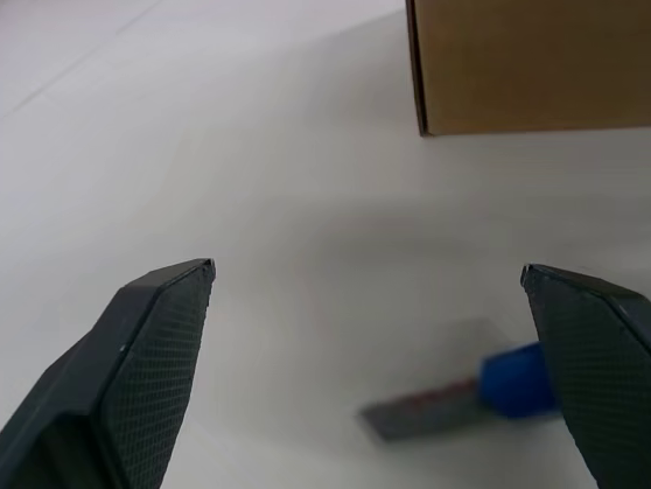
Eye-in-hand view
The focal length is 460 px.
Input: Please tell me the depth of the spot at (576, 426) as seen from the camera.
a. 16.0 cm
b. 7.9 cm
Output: b
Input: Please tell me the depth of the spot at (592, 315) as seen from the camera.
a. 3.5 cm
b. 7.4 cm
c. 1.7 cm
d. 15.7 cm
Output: b
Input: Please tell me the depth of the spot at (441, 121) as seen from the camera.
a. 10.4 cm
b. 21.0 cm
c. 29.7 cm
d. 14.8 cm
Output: d
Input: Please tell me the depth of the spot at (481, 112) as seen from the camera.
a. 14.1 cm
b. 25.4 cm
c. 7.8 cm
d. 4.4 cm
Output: a
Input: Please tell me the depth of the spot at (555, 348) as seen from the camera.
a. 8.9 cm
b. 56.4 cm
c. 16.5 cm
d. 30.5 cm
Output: a
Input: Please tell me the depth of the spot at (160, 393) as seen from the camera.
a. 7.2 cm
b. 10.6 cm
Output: a
